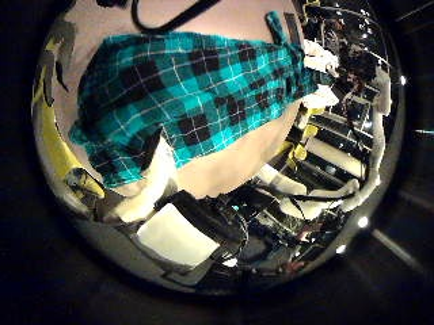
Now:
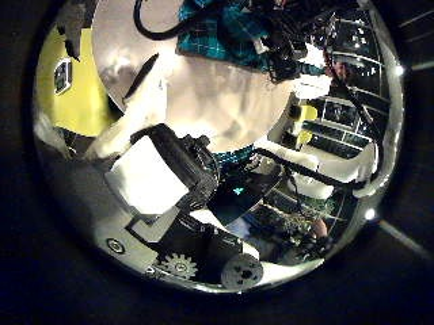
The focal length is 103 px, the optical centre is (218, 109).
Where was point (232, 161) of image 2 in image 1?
hidden
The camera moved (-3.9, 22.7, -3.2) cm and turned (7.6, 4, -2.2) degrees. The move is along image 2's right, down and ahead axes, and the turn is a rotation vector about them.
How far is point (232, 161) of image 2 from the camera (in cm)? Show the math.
Match in image 1: hidden, so can't triangulate
Depth by eye ≈ 43.5 cm
